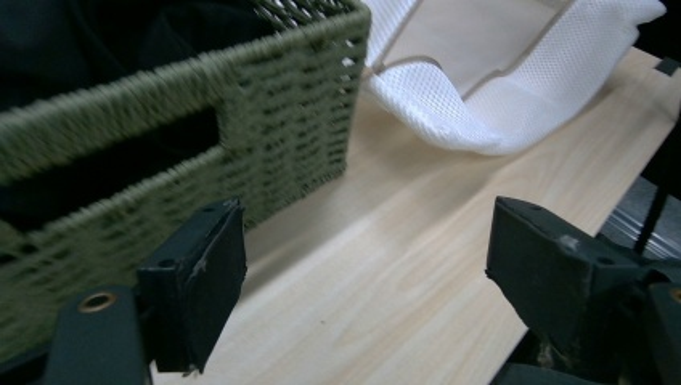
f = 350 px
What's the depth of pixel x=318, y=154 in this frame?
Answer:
Pixel x=318, y=154 appears at a camera distance of 22.2 cm.
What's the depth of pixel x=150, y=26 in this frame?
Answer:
Pixel x=150, y=26 appears at a camera distance of 15.9 cm.
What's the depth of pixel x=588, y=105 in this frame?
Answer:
Pixel x=588, y=105 appears at a camera distance of 36.9 cm.
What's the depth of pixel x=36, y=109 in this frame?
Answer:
Pixel x=36, y=109 appears at a camera distance of 9.9 cm.
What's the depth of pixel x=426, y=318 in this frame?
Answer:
Pixel x=426, y=318 appears at a camera distance of 20.3 cm.
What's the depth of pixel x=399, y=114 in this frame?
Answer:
Pixel x=399, y=114 appears at a camera distance of 23.8 cm.
